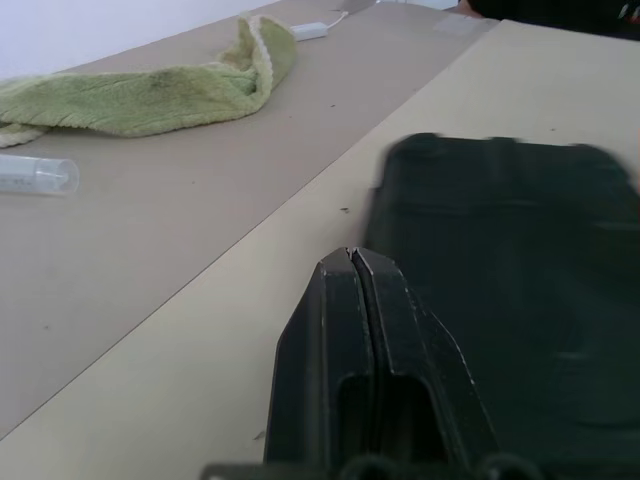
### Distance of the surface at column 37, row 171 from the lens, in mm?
266 mm, roughly.

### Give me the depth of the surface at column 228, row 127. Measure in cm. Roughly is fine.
Roughly 33 cm from the viewpoint.

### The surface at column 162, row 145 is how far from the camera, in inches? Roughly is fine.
It's about 12 in away.

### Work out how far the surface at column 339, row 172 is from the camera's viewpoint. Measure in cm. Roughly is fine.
It's roughly 28 cm from the lens.

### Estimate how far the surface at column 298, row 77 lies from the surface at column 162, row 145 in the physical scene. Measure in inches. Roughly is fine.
Around 7 in, point to point.

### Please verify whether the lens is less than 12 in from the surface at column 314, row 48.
nope

